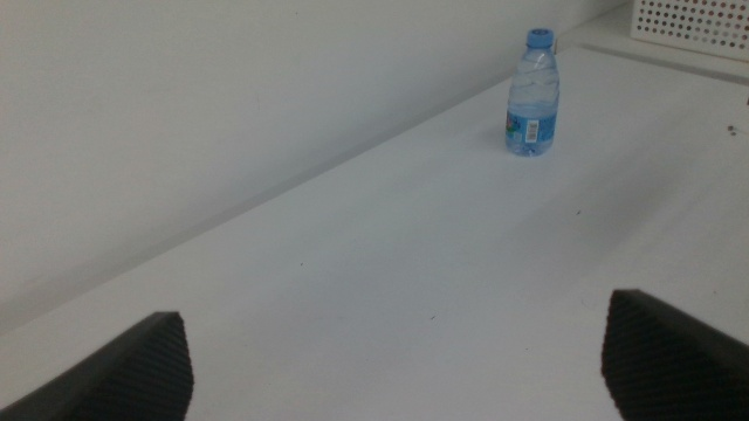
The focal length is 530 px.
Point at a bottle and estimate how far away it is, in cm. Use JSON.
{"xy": [534, 91], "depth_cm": 69.2}
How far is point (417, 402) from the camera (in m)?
0.458
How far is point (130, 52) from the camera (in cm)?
56.3
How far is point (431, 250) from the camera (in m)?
0.602
